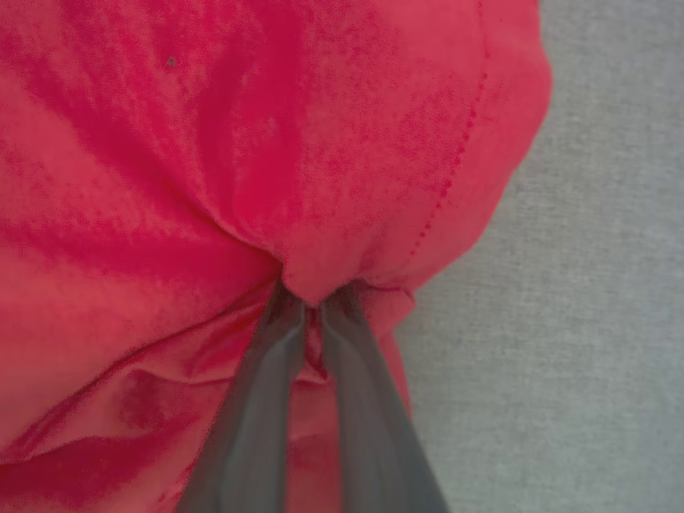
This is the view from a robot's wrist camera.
Along the camera's viewing axis, the garment at <157, 179> is 95 mm out.
Pixel <536, 300> sits 111 mm from the camera.
Pixel <496, 313> sits 111 mm from the camera.
From the viewpoint of this photo, pixel <594, 469> is 121 mm away.
